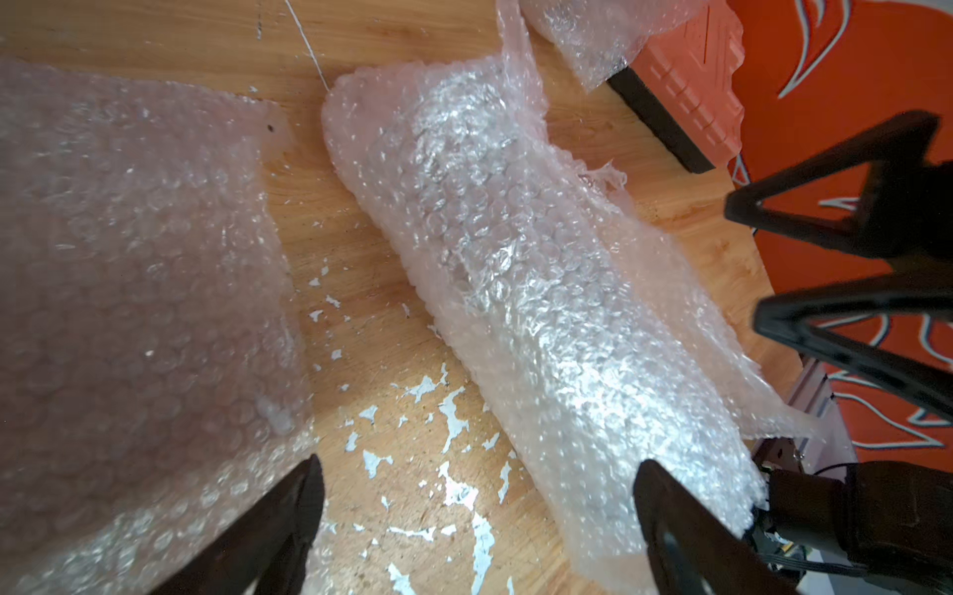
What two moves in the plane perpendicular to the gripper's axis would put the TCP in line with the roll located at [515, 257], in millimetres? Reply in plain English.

Go 15 millimetres right and 34 millimetres up.

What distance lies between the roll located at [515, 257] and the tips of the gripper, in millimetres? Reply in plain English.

82 millimetres away.

